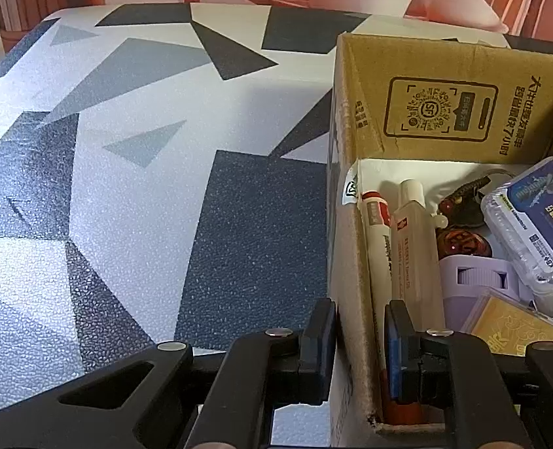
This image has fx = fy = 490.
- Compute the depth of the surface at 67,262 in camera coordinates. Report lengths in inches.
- Roughly 10.3in
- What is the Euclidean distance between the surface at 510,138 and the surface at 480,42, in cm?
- Roughly 25.6cm
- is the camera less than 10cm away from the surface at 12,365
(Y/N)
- N
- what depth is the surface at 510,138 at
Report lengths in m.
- Roughly 0.268m
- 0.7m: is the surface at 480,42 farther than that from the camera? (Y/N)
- N
